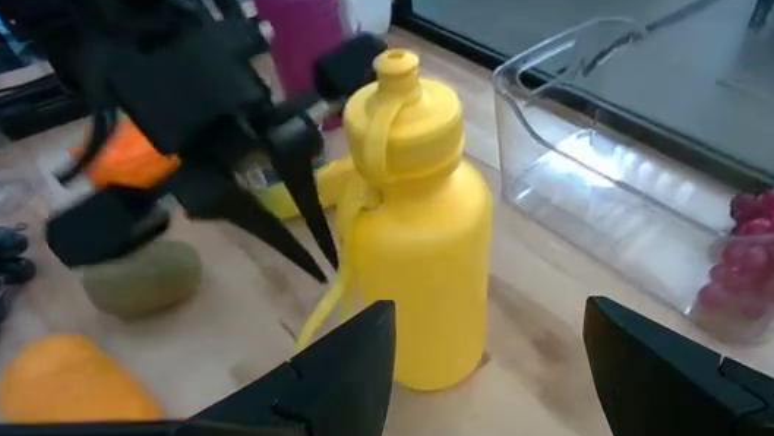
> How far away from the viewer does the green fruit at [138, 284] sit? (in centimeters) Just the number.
31.5
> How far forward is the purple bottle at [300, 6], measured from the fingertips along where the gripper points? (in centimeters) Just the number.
35.5
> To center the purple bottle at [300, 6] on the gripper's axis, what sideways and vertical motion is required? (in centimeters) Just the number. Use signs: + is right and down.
-14.5, -10.2
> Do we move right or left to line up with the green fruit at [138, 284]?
left
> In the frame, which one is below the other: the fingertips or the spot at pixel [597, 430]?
the spot at pixel [597, 430]
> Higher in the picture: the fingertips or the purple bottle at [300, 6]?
the purple bottle at [300, 6]
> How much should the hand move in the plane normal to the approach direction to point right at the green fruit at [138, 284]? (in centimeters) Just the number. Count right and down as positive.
-22.3, 8.1
